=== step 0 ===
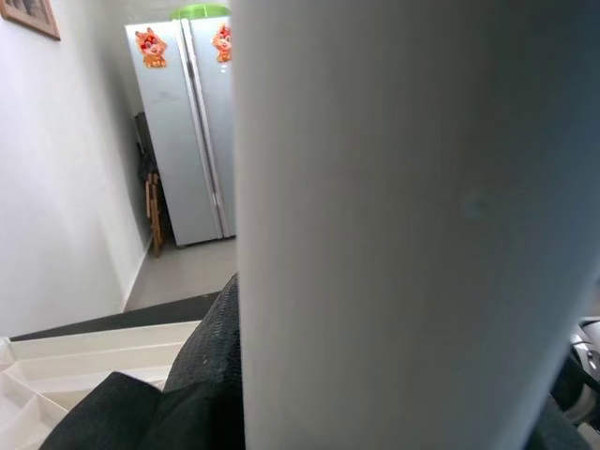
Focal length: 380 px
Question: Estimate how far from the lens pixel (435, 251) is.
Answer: 4.8 cm.

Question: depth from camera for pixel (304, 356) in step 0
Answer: 5.7 cm.

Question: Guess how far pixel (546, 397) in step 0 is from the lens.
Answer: 6.6 cm.

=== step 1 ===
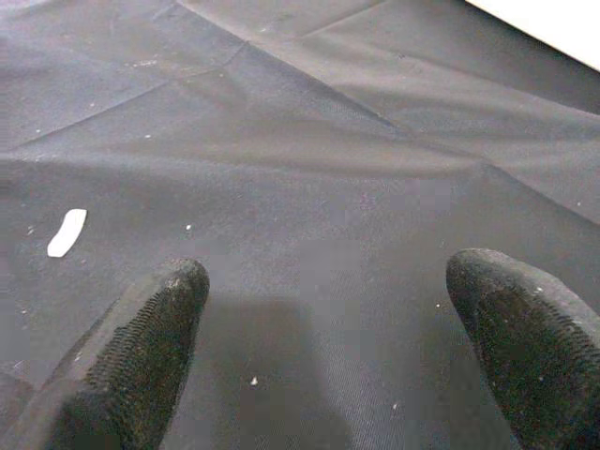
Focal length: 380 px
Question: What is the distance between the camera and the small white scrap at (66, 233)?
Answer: 14.7 cm.

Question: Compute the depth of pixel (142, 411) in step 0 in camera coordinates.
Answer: 6.4 cm.

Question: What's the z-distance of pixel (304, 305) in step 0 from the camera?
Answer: 5.5 cm.

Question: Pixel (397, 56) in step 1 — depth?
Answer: 20.6 cm.

